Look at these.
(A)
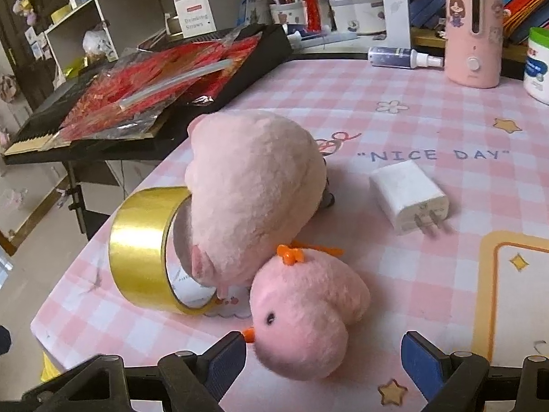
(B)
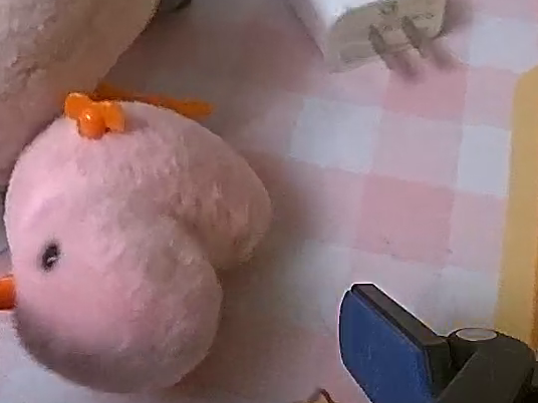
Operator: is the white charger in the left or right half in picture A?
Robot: Right.
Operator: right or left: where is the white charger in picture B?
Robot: Right.
